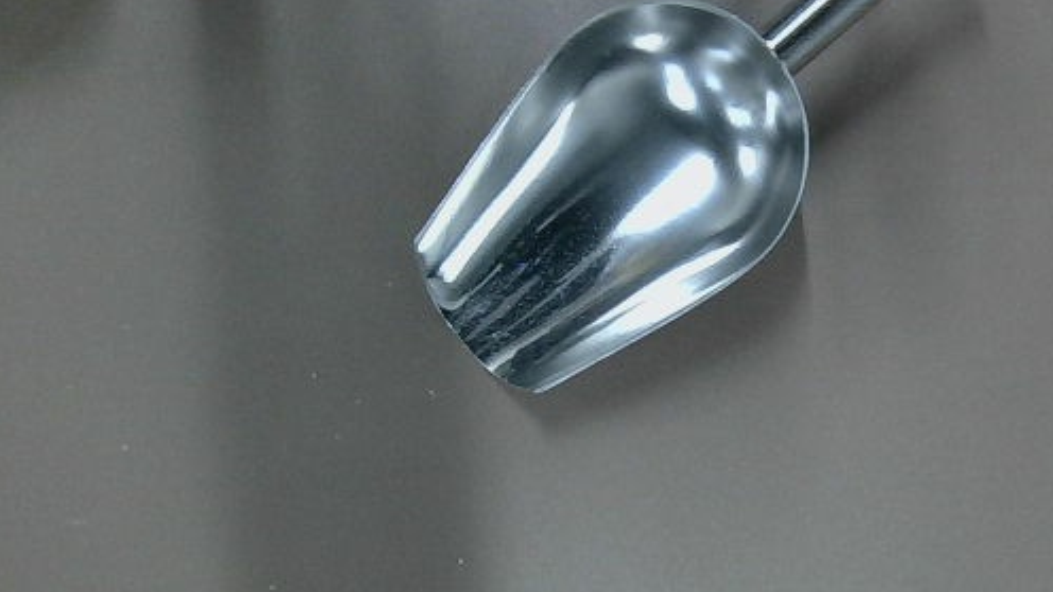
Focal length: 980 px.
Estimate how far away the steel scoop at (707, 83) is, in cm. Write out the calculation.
Actual size ≈ 8.1 cm
Endpoints: (630, 6), (806, 182)
Size in the image = √((806 − 630)² + (182 − 6)²) = 249 px
Distance = focal length × actual size ÷ size in the image = 980 × 8.1 ÷ 249 = 31.9 cm
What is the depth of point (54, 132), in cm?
35.9
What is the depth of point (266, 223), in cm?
35.9
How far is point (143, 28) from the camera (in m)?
0.36
